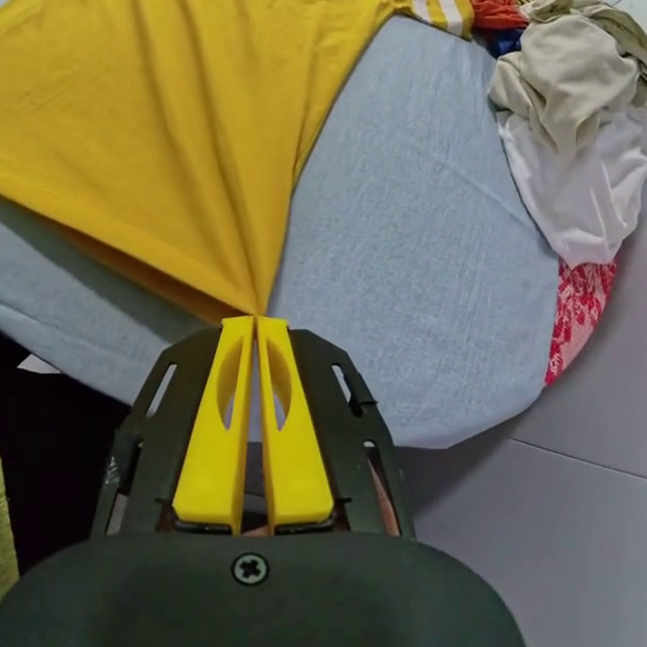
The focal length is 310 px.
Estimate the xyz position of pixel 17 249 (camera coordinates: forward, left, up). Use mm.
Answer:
(178, 263, 71)

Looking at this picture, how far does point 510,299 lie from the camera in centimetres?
34.0

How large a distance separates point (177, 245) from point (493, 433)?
2.778 feet

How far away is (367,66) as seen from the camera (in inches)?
12.08

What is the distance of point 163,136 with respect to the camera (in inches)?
8.78

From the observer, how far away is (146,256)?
8.12 inches

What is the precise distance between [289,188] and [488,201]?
24.9 centimetres

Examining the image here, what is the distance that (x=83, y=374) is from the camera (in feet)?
0.639

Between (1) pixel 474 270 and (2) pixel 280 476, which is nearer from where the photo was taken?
(2) pixel 280 476

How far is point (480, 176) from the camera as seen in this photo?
342mm

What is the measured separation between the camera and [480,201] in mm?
336

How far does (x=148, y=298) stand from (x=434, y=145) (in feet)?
1.130

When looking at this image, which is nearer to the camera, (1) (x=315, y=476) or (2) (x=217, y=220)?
(1) (x=315, y=476)

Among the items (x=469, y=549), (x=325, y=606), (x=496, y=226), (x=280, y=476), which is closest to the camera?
(x=325, y=606)

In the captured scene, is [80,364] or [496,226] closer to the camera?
[80,364]

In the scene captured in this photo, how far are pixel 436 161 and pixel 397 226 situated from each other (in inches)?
4.29

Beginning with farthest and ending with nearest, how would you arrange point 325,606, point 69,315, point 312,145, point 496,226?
point 496,226 > point 312,145 > point 69,315 > point 325,606

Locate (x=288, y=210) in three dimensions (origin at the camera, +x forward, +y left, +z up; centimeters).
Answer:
(25.9, 2.8, 9.8)

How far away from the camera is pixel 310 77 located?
0.275 m

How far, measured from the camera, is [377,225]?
28.6 cm

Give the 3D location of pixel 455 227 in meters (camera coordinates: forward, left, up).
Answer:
(0.318, -0.145, 0.102)

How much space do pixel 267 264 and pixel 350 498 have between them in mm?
196

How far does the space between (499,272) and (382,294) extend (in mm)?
166
